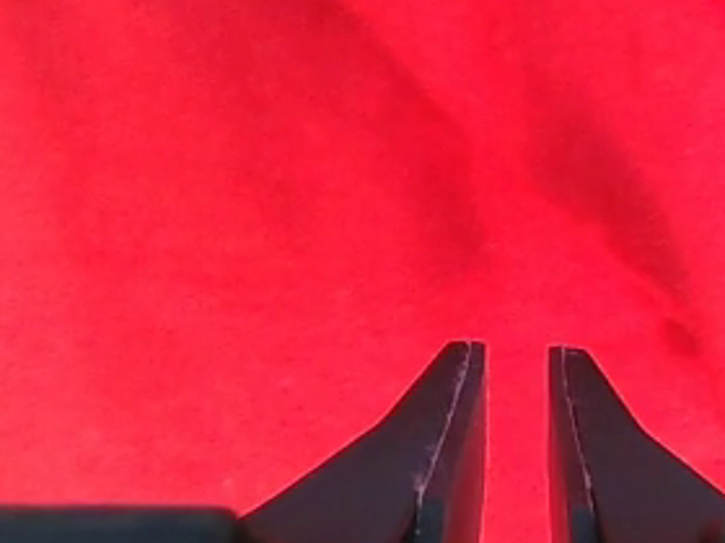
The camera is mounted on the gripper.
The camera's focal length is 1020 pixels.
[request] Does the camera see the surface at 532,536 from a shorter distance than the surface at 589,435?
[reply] No
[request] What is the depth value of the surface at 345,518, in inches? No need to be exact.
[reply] 3 inches
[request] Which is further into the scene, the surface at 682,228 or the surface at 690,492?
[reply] The surface at 682,228
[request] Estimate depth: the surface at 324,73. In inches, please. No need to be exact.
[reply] 6 inches
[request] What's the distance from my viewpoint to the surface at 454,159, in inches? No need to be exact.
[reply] 6 inches
